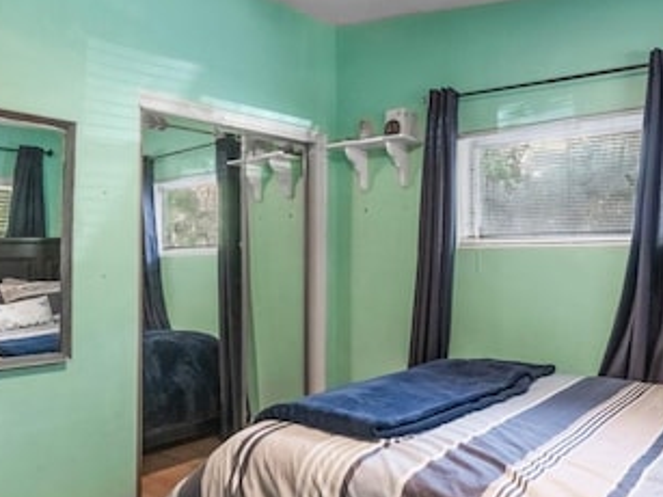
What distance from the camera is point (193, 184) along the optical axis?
10.7ft

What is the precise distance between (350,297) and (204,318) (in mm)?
913

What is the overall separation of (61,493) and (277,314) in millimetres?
1399

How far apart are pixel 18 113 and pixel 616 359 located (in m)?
2.71

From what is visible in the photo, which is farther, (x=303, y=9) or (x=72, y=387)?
(x=303, y=9)

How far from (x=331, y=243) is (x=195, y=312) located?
94cm

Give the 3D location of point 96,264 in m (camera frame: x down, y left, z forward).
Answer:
(0.07, 0.96, 2.78)

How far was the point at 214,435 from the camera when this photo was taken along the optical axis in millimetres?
3412

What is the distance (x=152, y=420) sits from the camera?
3159 millimetres

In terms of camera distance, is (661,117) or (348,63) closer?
(661,117)

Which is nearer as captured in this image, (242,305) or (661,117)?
(661,117)

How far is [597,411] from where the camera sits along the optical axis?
199 cm

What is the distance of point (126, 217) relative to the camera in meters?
2.86

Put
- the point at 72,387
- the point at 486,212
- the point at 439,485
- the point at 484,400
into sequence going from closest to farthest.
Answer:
the point at 439,485, the point at 484,400, the point at 72,387, the point at 486,212

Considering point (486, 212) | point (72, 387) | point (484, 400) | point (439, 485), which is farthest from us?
point (486, 212)

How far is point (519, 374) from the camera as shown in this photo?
8.19 ft

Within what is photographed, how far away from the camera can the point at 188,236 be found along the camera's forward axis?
10.6ft

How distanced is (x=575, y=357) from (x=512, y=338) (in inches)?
13.9

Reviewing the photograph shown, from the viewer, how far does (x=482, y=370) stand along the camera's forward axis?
2625 millimetres

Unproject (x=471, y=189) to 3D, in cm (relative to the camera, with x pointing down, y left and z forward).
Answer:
(-34, -82, 330)

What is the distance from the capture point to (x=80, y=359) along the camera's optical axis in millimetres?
2732

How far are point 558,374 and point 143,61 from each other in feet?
7.95

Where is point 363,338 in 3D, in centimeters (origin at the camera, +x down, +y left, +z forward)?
(56, -23, 371)
